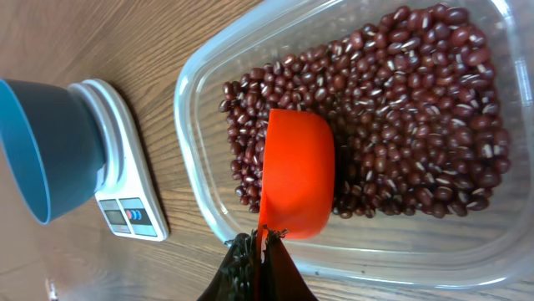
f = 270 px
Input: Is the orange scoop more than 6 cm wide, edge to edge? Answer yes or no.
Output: no
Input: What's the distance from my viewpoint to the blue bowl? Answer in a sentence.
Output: From the lens, the blue bowl is about 25.7 cm away.
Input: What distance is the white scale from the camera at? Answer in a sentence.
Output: Relative to the camera, the white scale sits at a depth of 34.7 cm.
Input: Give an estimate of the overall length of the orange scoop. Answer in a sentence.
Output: The physical length of the orange scoop comes to roughly 5.7 cm.
